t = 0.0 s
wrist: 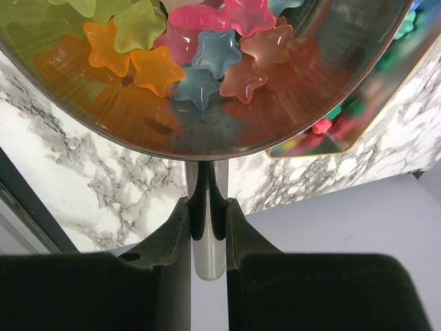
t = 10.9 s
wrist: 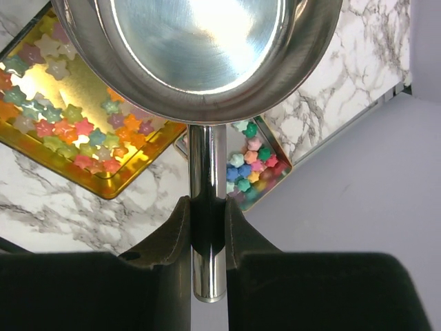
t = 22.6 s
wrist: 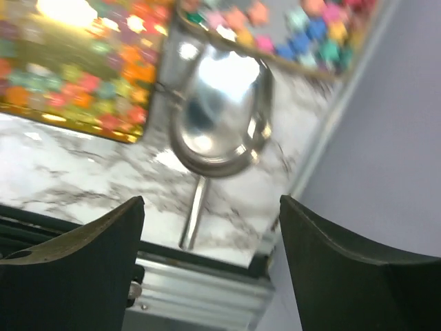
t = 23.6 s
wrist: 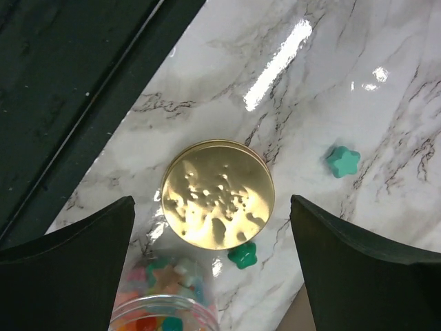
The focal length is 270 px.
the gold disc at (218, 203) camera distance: 7.7 inches
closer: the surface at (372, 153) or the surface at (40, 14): the surface at (40, 14)
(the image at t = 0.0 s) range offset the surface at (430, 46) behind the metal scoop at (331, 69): 5.2 inches
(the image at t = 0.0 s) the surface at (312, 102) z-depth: 3.9 inches
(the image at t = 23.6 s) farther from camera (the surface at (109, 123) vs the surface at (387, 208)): the surface at (387, 208)
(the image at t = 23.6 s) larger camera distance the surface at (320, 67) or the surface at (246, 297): the surface at (246, 297)
